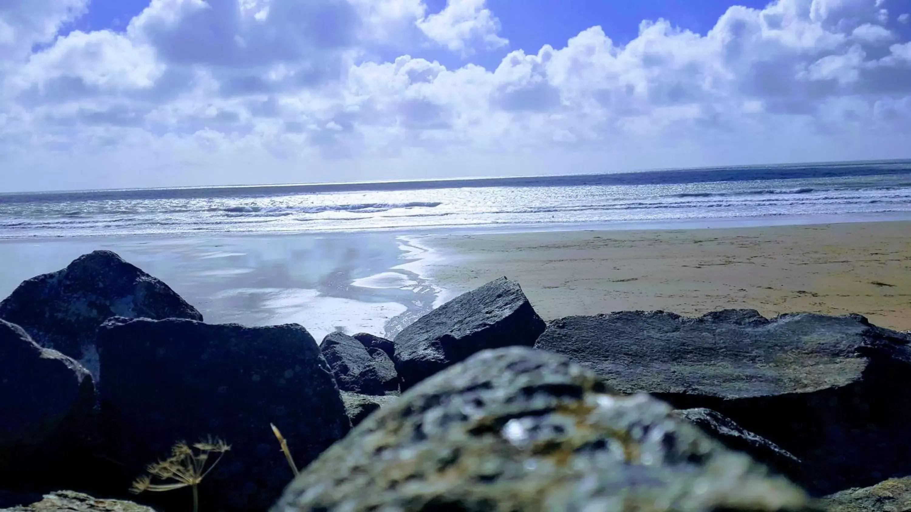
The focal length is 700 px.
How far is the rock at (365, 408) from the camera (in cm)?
352.1
